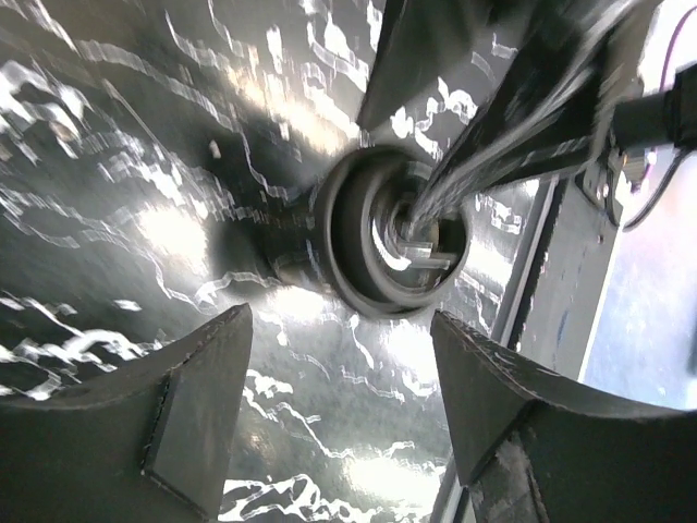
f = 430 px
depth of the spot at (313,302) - 11.6 in
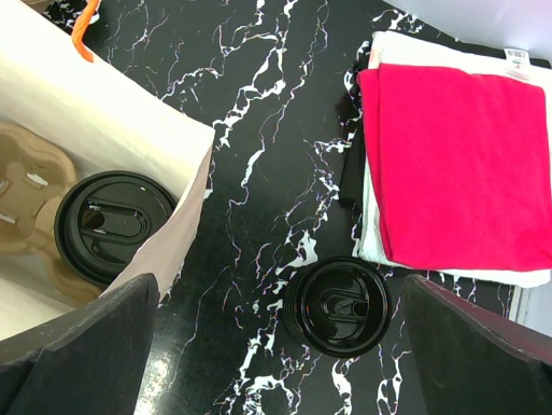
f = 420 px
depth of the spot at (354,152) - 19.3 in
